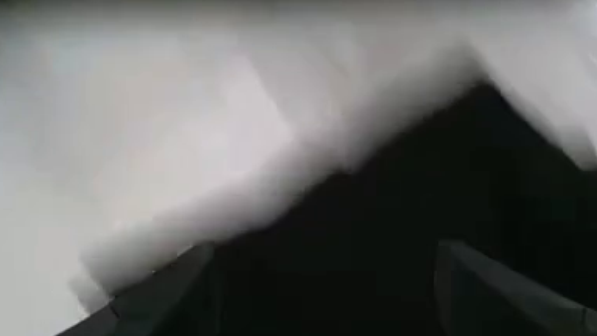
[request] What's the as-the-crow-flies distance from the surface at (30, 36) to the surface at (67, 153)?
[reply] 11.3 centimetres.
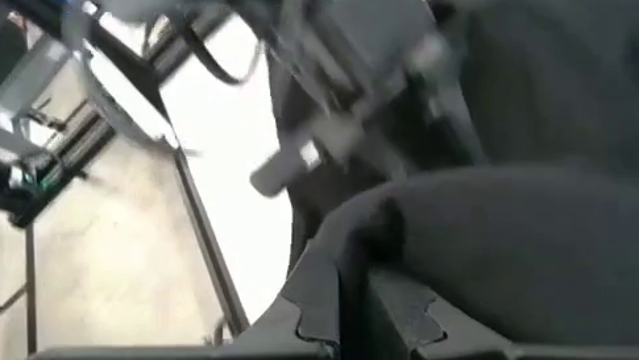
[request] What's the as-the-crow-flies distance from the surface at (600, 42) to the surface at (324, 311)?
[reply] 28.4 centimetres.
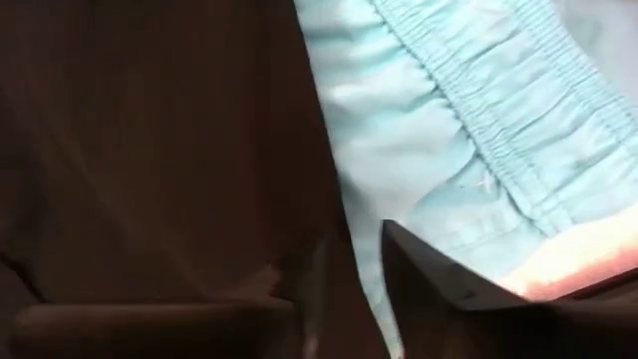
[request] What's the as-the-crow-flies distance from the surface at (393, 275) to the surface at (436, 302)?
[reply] 2.7 centimetres.
